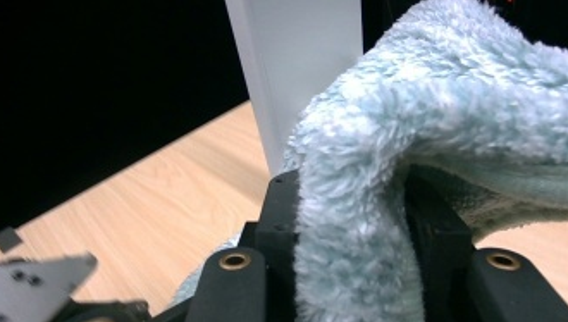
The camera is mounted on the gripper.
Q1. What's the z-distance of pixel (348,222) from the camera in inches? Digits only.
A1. 2.7

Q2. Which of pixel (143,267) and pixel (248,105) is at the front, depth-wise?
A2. pixel (143,267)

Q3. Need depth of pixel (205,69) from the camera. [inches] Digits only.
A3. 52.3

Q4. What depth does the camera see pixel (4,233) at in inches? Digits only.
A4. 18.2

